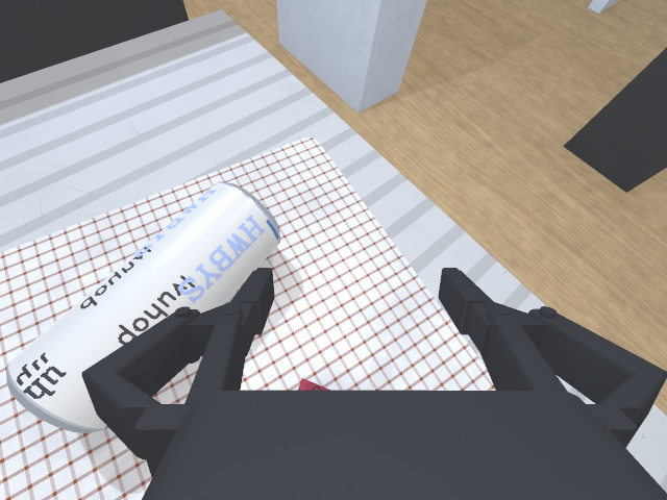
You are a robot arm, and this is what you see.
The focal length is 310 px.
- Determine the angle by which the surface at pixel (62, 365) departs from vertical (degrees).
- 82 deg
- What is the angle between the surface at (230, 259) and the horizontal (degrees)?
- 51 deg
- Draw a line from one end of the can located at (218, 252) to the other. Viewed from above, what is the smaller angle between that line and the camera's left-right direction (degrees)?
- 54 deg
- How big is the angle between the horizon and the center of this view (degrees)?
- 64 deg
